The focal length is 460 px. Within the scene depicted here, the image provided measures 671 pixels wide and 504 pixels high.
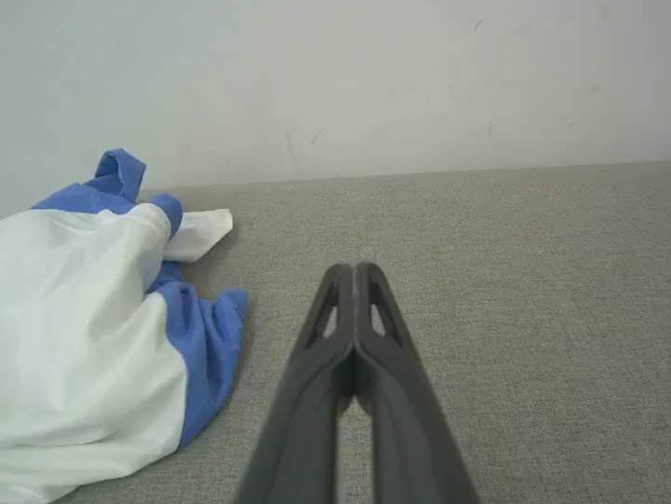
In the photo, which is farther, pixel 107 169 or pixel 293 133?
pixel 293 133

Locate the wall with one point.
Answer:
(373, 25)

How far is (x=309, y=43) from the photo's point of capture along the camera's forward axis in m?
0.52

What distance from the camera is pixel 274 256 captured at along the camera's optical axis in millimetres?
367

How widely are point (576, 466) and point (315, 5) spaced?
19.15 inches

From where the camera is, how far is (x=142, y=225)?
0.979 ft

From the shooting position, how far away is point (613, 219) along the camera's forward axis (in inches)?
14.21

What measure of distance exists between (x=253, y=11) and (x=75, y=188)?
27.9cm

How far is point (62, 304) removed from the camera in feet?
0.90

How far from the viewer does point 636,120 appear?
1.809ft

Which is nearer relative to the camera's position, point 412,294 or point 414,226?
point 412,294

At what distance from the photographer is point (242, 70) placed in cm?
54.5

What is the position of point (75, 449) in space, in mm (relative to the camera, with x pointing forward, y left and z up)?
(235, 123, -94)

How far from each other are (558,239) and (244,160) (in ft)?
1.38

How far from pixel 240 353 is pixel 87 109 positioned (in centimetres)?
46.0

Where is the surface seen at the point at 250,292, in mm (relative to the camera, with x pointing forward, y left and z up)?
(332, 59, -28)

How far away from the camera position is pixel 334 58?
529 millimetres

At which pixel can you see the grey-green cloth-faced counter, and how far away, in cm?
(613, 306), 28.3 cm

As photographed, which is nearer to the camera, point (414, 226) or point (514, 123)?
point (414, 226)
